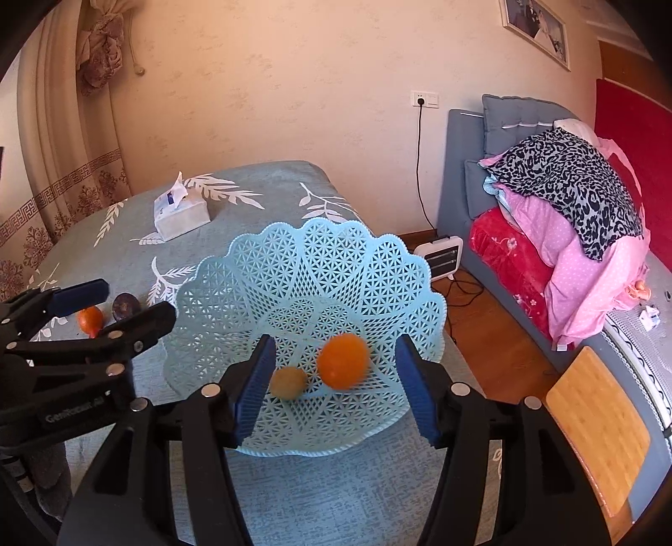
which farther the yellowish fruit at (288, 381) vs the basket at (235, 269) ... the basket
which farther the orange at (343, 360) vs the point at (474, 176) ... the point at (474, 176)
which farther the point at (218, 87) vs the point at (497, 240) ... the point at (497, 240)
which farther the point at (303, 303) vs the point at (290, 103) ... the point at (290, 103)
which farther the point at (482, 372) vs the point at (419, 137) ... the point at (419, 137)
